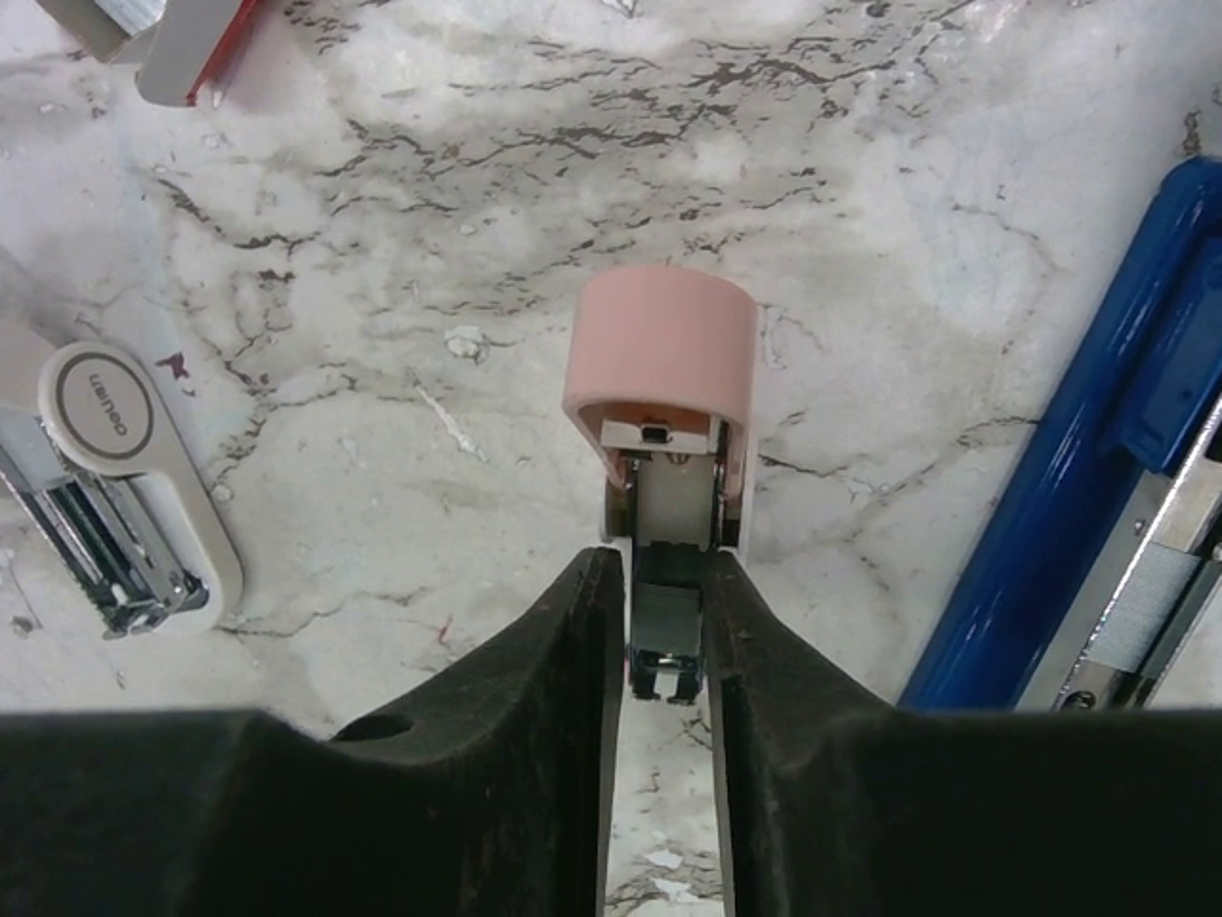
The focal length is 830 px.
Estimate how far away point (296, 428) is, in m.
0.17
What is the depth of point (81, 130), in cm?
15.2
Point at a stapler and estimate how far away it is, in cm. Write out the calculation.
Position in the image: (41, 415)
Edges: (12, 497), (135, 364)
Size in pixels = sqrt((135 - 12)**2 + (497 - 364)**2) = 181 px
Physical size ~ 3.4 cm
Distance from the camera = focal length * physical size / size in pixels = 830 * 3.4 / 181 = 15.6 cm
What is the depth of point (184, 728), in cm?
3.4
